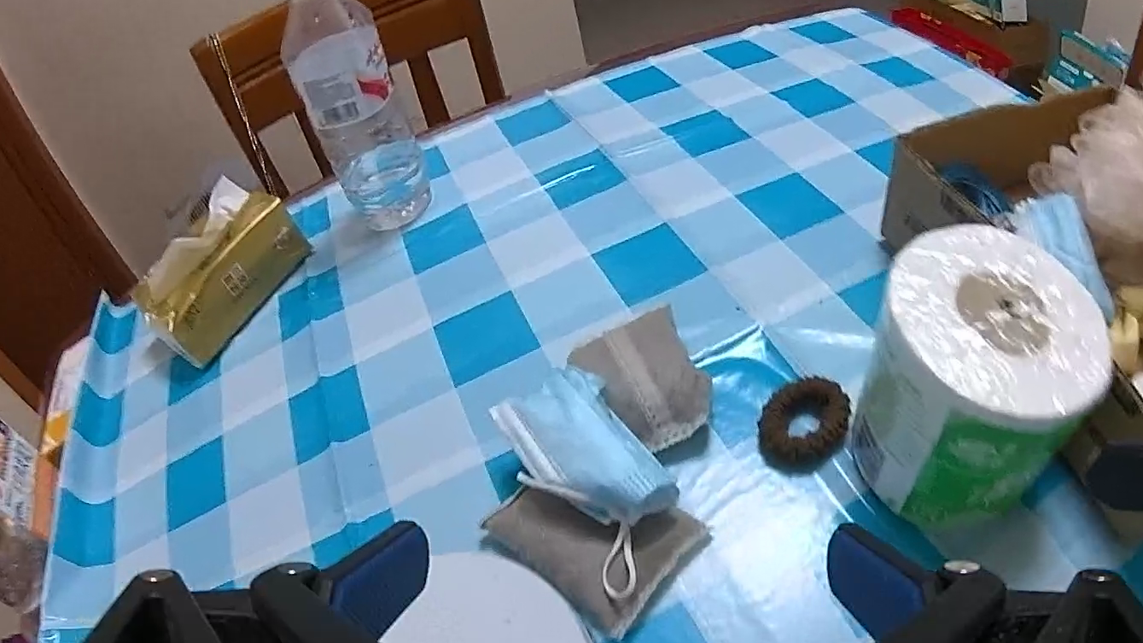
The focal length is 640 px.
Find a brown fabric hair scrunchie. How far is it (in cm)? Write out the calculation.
Pixel: (807, 395)
Edges: (762, 412), (846, 433)
Size in the image = √((846 - 762)² + (433 - 412)²) = 87 px
True size ≈ 4.3 cm
Distance = focal length × true size / size in the image = 640 × 4.3 / 87 = 31.6 cm
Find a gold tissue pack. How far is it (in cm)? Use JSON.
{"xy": [219, 272], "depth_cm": 39.3}
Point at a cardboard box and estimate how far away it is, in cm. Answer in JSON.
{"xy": [1007, 137], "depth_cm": 34.8}
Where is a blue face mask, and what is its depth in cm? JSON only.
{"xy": [575, 450], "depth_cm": 26.6}
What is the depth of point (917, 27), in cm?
154.8
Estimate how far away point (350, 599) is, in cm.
10.2
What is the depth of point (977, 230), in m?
0.242
